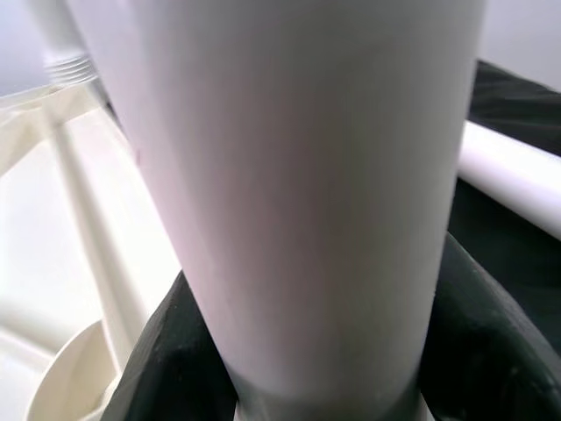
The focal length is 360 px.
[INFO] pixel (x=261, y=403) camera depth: 6 centimeters
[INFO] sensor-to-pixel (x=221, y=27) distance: 4 centimeters
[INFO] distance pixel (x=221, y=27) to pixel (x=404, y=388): 6 centimeters
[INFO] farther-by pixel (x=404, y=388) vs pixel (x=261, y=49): 2 centimeters
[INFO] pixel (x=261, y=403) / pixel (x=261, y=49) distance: 6 centimeters
